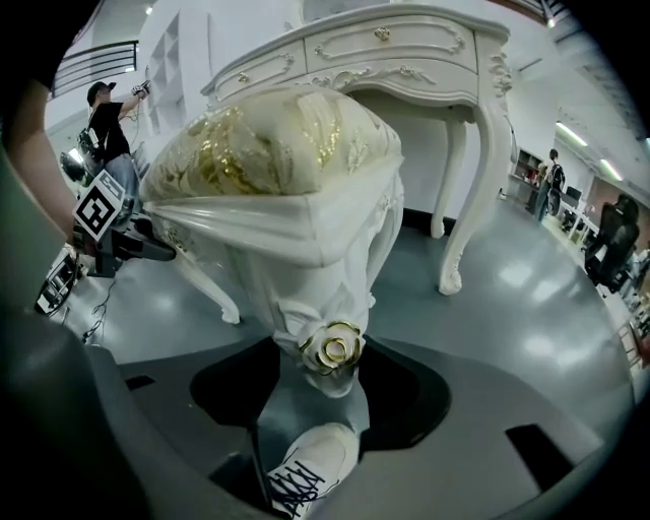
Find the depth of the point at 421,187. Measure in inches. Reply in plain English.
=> About 24.1 in from the camera.
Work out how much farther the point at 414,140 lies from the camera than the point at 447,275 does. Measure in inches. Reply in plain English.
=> Estimated 4.0 in.
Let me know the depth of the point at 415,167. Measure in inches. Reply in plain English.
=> That's 22.3 in.
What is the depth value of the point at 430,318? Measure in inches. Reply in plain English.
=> About 14.7 in from the camera.
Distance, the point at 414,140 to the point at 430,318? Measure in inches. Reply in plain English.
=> About 27.0 in.
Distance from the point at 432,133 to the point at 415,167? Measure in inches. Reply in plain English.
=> roughly 6.4 in
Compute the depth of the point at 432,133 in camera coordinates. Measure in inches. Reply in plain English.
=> The camera is 17.5 in from the point at 432,133.
